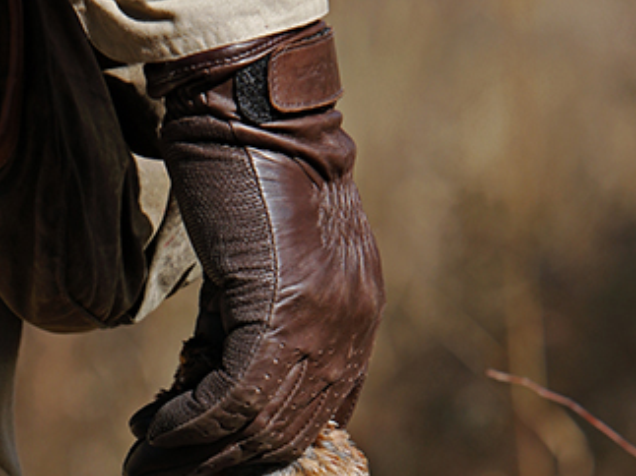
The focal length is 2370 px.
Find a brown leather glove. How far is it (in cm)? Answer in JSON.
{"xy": [262, 258], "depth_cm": 86.9}
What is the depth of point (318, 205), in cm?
88.1
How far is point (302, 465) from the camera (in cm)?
91.7
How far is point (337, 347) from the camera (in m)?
0.89
